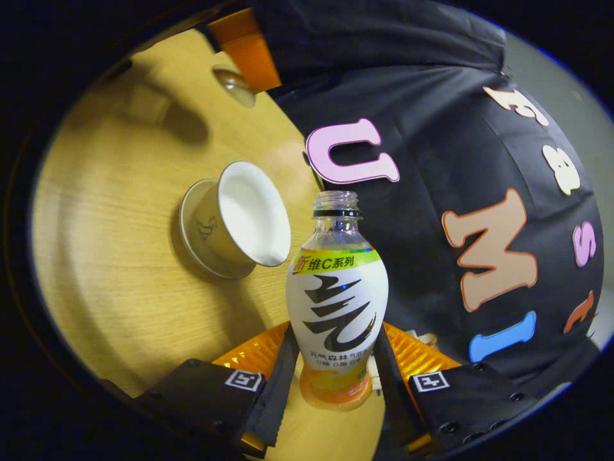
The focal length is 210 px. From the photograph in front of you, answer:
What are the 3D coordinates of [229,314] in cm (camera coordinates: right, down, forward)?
(-6.9, 7.9, 15.4)

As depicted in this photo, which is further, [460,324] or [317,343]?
[460,324]

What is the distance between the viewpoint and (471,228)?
47.7cm

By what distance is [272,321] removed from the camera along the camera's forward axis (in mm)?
197

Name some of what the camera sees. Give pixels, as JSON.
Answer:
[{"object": "teacup", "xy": [236, 221]}]

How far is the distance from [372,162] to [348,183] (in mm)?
115

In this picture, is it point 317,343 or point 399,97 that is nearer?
point 317,343

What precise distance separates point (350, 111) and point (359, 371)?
79.6cm

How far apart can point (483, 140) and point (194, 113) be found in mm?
838

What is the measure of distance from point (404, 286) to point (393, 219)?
24.8 cm

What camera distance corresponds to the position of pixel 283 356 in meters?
0.09

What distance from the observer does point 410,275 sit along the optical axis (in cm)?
56.7

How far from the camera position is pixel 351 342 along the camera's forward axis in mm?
95

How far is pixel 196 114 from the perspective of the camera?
0.607 ft

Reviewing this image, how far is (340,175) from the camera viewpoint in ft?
2.19

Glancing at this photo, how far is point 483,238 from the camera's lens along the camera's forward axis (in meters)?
0.46

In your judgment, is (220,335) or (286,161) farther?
(286,161)

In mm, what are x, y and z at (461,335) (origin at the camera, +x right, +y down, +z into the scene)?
(496, 401, 449)
